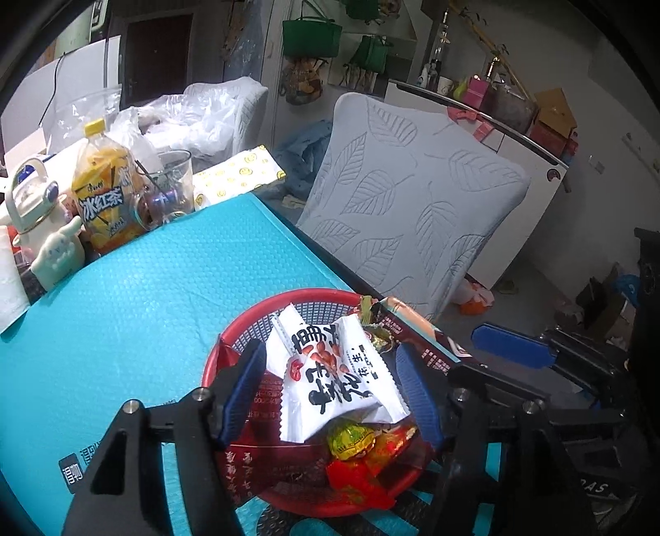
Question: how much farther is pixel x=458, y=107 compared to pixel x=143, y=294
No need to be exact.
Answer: Around 79 centimetres

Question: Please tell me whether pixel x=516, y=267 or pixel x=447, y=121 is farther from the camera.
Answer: Pixel x=516, y=267

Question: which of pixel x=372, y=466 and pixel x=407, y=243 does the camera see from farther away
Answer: Pixel x=407, y=243

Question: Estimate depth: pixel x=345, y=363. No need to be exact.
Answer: Around 14 centimetres

